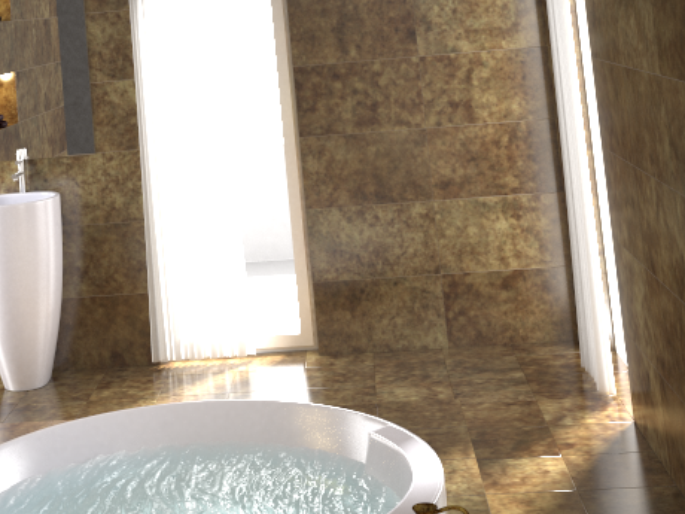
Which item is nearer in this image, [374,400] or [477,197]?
[374,400]

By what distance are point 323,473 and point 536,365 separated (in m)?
1.72

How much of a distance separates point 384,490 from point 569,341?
2.20 meters

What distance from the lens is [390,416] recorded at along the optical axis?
5.46 metres

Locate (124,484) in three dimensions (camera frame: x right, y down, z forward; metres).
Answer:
(-0.80, 0.79, 5.03)

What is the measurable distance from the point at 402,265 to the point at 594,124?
3.88 feet

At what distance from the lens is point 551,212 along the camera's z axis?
6.69 m

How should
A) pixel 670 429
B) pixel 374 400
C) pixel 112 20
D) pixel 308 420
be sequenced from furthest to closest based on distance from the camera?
pixel 112 20 > pixel 374 400 > pixel 308 420 > pixel 670 429

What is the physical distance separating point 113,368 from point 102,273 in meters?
0.47

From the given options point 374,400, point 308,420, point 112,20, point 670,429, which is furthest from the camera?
point 112,20

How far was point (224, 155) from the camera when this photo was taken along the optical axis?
6.61 meters

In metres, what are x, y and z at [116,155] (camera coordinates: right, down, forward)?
(-1.15, -0.49, 6.66)

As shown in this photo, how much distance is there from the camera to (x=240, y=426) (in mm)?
5436

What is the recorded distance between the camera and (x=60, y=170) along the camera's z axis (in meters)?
6.68

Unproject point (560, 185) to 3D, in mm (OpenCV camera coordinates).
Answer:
(1072, -361, 6667)

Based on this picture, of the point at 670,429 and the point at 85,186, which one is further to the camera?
the point at 85,186

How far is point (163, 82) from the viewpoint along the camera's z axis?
6.54 m

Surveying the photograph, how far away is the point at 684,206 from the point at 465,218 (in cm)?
256

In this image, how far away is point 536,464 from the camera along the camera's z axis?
17.2ft

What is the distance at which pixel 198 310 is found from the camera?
680 cm

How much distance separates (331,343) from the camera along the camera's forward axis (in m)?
6.83

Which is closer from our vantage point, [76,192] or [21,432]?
[21,432]

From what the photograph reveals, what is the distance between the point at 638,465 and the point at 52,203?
2903 millimetres
